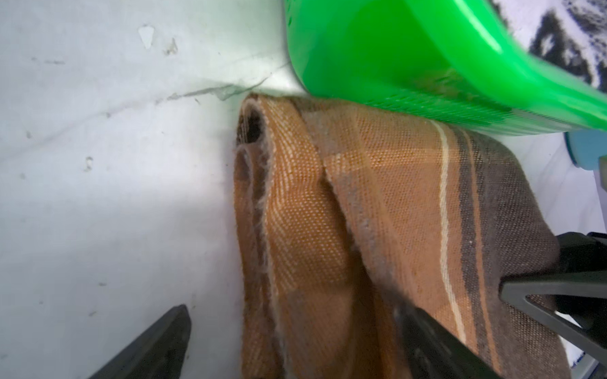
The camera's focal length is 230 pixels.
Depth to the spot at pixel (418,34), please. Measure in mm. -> 72 millimetres
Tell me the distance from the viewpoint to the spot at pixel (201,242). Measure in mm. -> 107 millimetres
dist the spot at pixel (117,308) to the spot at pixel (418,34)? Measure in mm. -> 143 millimetres
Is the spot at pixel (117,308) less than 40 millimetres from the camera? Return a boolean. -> false
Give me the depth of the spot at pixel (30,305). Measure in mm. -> 79 millimetres
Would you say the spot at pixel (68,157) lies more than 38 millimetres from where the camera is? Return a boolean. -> true
